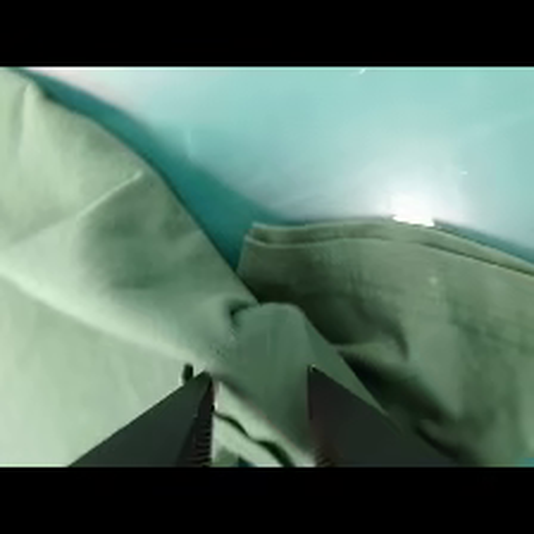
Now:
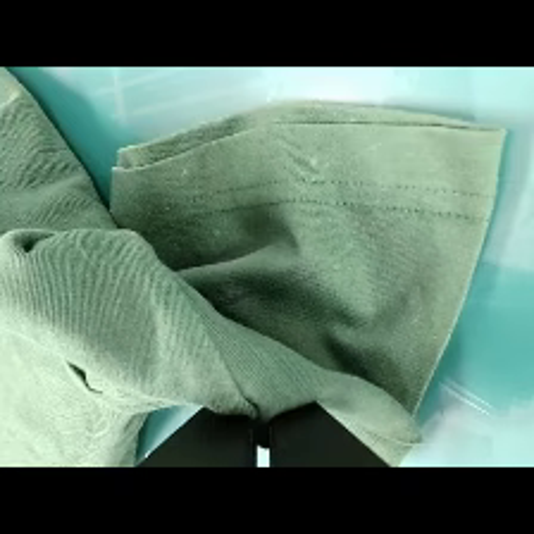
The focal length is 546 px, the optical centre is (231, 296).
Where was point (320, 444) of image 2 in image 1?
on the gripper
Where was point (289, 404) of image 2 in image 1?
moved
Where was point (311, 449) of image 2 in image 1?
on the gripper
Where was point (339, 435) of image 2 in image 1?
on the gripper
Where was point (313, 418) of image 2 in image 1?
on the gripper
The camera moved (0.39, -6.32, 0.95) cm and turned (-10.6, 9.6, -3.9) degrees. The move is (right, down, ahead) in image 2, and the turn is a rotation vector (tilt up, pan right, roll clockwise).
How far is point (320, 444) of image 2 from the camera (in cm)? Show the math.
Match in image 1: it moves with the camera, so can't triangulate
Depth by eye ≈ 11.3 cm
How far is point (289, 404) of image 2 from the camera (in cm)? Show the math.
Match in image 1: it moved, so can't triangulate
Depth by eye ≈ 13.1 cm
